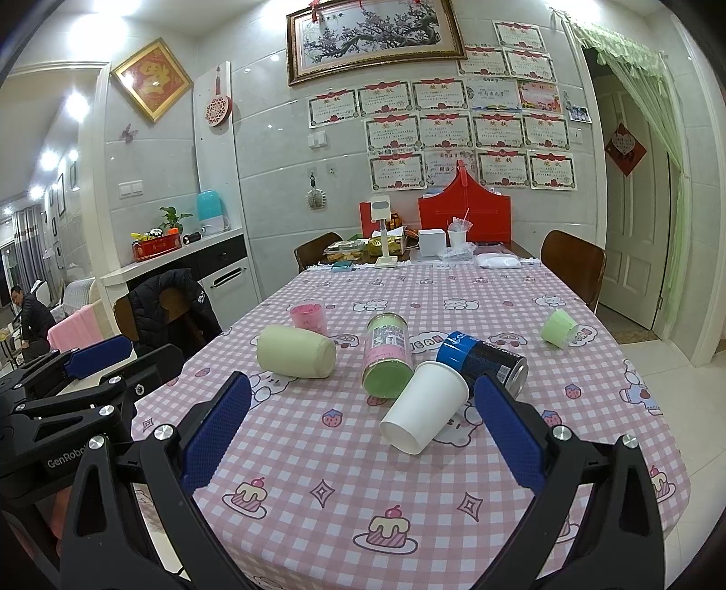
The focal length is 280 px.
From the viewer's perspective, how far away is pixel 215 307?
139.5 cm

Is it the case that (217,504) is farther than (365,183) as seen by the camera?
No

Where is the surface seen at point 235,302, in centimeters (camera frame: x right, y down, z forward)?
(-76.3, 4.0, 156.6)

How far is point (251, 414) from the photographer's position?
13.53 inches

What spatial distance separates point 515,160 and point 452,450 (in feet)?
4.517

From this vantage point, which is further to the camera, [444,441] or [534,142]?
[534,142]

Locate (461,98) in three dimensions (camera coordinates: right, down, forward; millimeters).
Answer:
(491, -977, 1074)

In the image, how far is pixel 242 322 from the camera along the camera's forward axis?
634 mm

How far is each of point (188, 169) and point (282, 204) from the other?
74.7cm

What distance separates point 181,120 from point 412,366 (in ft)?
6.627

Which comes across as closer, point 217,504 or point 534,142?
point 217,504

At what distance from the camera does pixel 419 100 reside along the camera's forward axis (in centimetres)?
113.2

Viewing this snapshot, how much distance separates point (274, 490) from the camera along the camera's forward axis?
22.8 centimetres

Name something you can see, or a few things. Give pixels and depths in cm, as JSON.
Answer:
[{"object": "checked tablecloth", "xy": [318, 454], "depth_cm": 27.6}]

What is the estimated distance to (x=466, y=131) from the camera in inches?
44.89

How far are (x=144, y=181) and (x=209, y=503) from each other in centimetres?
166.2

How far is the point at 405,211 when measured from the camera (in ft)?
4.515

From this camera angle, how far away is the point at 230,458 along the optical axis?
268mm
